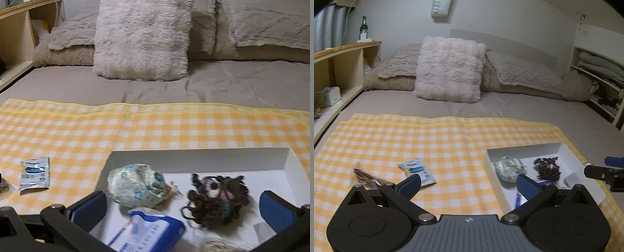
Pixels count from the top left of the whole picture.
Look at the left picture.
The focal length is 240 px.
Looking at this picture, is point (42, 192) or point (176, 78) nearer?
point (42, 192)

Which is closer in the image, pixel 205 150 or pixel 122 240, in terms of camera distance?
pixel 122 240

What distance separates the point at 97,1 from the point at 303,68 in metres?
0.937

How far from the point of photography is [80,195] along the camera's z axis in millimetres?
390

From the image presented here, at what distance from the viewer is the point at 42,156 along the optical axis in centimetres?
49.0

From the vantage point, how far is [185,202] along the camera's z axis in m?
0.354

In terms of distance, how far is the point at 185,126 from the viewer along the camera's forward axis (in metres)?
0.527

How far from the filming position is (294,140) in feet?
1.464

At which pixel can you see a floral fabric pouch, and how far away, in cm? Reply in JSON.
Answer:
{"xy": [135, 184], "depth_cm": 34.0}

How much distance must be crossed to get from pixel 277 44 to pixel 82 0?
103.2cm

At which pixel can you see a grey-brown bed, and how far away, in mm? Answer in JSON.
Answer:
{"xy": [275, 91], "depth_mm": 630}

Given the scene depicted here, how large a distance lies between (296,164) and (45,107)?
0.667 m

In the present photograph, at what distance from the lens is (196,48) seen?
2.733 ft

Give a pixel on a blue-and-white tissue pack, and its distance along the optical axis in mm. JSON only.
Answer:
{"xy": [153, 234], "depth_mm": 242}

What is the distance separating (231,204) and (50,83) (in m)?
0.768

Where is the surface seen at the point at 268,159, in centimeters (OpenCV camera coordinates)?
(19.7, 5.7, 37.5)

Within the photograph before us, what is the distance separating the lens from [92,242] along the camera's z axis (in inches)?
2.54

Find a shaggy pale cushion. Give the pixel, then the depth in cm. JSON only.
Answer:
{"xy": [145, 34], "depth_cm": 72.6}

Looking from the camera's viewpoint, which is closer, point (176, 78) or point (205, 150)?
point (205, 150)

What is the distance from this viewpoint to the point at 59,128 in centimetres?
57.7

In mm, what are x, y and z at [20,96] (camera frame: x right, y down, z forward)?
(-484, -106, 743)
